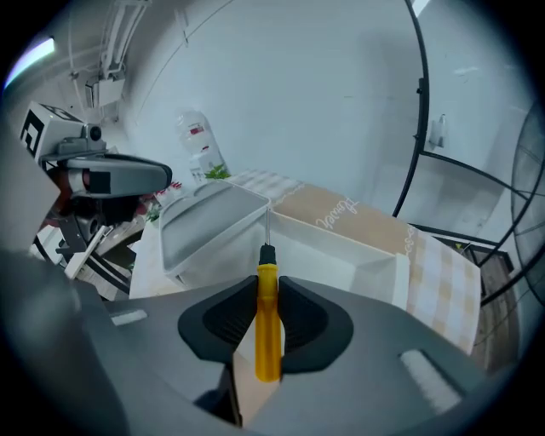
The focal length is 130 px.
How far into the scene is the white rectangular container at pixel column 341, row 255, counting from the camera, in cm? 17 cm.
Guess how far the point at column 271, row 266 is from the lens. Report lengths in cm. 11 cm.
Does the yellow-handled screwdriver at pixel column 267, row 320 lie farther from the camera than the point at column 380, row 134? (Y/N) N.
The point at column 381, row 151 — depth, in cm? 61 cm.
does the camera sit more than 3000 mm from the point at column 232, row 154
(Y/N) N.
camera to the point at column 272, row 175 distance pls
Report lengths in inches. 20 in.
